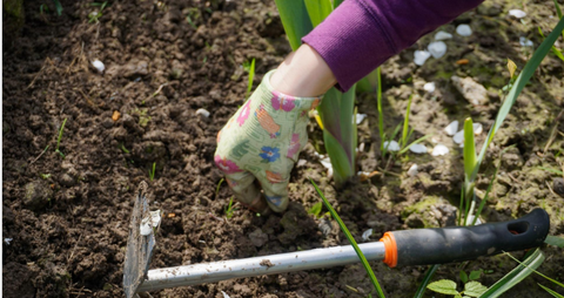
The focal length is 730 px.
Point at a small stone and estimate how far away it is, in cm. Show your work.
Location: (470, 90)
Opposite edges: (451, 76), (487, 102)
Apparent size = sqrt((487 - 451)**2 + (102 - 76)**2) = 44 px
Physical size ~ 4.5 cm
Depth = focal length * physical size / apparent size = 730 * 4.5 / 44 = 74.7 cm
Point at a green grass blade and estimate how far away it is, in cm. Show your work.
Location: (380, 110)
Opposite edges: (378, 67), (382, 154)
Apparent size = sqrt((382 - 378)**2 + (154 - 67)**2) = 87 px
Physical size ~ 8.2 cm
Depth = focal length * physical size / apparent size = 730 * 8.2 / 87 = 68.8 cm
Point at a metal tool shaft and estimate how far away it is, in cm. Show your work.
Location: (257, 265)
Opposite edges: (138, 289), (384, 249)
Apparent size = sqrt((384 - 138)**2 + (289 - 249)**2) = 249 px
Physical size ~ 19.7 cm
Depth = focal length * physical size / apparent size = 730 * 19.7 / 249 = 57.8 cm
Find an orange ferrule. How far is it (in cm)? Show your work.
Location: (390, 249)
Opposite edges: (388, 232), (391, 266)
Apparent size = sqrt((391 - 388)**2 + (266 - 232)**2) = 34 px
Physical size ~ 2.8 cm
Depth = focal length * physical size / apparent size = 730 * 2.8 / 34 = 60.1 cm
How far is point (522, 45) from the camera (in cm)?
79.1
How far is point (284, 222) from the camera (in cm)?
66.5
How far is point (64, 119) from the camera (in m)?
0.685
